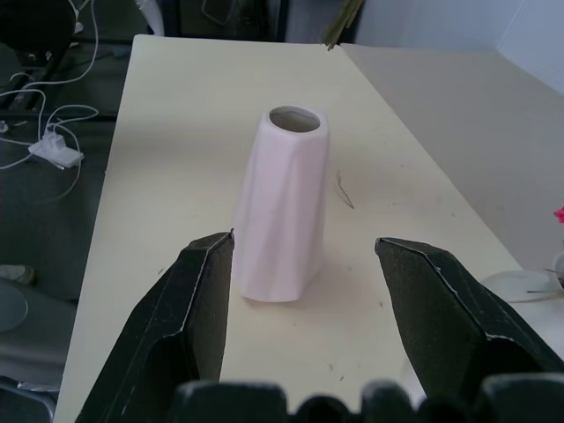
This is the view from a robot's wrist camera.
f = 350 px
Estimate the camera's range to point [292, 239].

The depth is 23.3 cm.

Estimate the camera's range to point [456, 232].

The depth is 37.3 cm.

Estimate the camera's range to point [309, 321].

The depth is 27.2 cm.

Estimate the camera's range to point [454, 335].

The depth is 6.6 cm.

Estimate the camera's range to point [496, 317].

The depth is 6.2 cm.

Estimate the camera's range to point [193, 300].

The depth is 6.5 cm.

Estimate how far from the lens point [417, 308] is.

Depth: 7.9 cm.

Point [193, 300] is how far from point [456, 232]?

roughly 37.2 cm

